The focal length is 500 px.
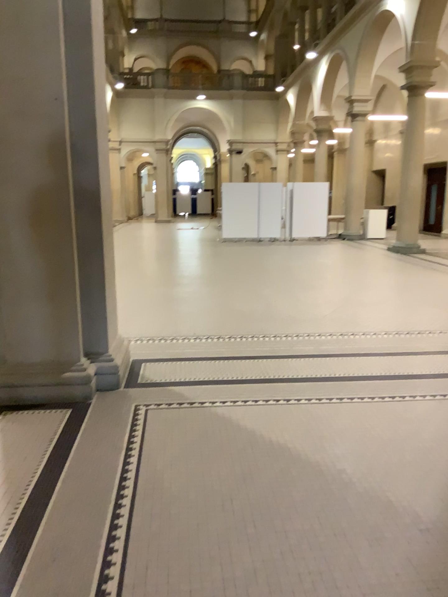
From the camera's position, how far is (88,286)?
385cm

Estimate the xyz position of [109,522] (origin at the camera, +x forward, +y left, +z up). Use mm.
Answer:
(2305, 528, -1074)

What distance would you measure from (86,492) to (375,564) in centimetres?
142

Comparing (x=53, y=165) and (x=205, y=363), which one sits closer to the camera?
(x=53, y=165)

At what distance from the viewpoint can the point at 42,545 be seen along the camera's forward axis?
2146mm

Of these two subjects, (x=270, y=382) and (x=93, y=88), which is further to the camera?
(x=270, y=382)

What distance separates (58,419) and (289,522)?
5.96 ft

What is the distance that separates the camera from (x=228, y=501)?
2465 millimetres

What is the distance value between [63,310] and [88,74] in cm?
172

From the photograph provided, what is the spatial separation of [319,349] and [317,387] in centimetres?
90

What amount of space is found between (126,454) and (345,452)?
1303 millimetres

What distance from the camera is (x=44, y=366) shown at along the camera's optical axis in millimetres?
3701

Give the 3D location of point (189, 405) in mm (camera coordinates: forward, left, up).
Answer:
(3625, 249, -834)

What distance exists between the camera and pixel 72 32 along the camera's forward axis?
3.47 metres

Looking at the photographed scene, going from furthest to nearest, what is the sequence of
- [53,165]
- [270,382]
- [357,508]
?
[270,382], [53,165], [357,508]

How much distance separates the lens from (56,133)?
3439 millimetres

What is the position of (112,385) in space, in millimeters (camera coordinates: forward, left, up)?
(3912, 878, -734)

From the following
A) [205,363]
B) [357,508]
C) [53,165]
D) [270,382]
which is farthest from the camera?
[205,363]

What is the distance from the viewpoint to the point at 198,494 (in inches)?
99.3

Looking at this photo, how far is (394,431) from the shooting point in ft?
10.6

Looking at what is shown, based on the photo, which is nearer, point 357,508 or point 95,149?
point 357,508

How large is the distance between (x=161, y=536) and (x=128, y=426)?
1.14 metres

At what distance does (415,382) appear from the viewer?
4.05 metres
